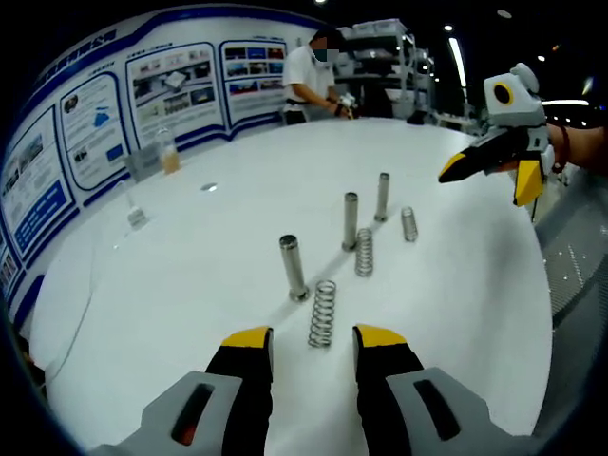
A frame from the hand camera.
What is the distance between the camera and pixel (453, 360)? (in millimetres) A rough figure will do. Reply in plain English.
91mm or so.
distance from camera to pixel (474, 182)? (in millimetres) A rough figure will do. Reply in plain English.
I'd estimate 312mm.
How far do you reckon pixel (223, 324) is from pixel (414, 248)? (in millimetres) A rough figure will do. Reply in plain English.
approx 193mm
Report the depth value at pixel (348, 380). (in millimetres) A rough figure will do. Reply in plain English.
The depth is 100mm.
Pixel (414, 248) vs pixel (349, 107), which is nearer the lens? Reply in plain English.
It's pixel (414, 248).
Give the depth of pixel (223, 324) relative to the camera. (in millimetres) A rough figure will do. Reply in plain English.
I'd say 140mm.
